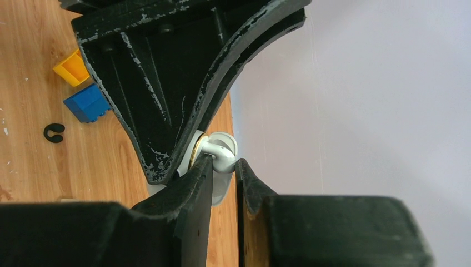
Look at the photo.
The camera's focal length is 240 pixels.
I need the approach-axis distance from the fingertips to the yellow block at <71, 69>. 178 millimetres
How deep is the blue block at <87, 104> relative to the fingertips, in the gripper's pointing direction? 162 millimetres
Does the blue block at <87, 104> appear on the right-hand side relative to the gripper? no
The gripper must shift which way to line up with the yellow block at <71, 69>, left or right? left
